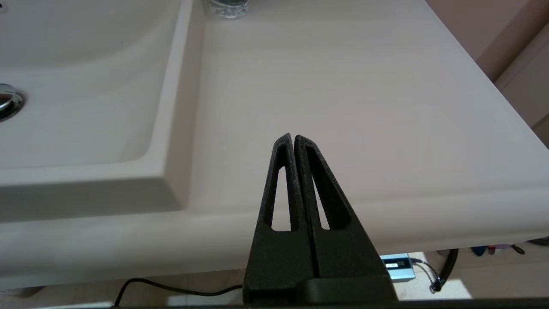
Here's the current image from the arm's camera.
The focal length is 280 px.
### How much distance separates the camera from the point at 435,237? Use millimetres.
245 mm

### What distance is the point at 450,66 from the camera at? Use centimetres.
36.0 cm

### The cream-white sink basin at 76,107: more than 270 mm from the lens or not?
Yes

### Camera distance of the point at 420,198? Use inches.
9.8 in

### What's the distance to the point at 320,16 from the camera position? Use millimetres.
427 mm

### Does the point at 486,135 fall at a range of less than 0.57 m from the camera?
Yes

